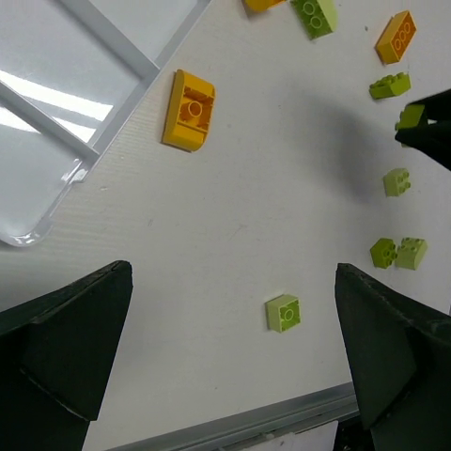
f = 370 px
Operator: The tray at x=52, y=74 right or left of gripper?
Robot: left
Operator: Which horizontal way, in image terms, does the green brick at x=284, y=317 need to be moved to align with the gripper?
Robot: left
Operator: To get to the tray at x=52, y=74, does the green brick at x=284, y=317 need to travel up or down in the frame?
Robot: up
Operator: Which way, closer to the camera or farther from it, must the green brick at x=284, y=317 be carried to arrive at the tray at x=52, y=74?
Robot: closer
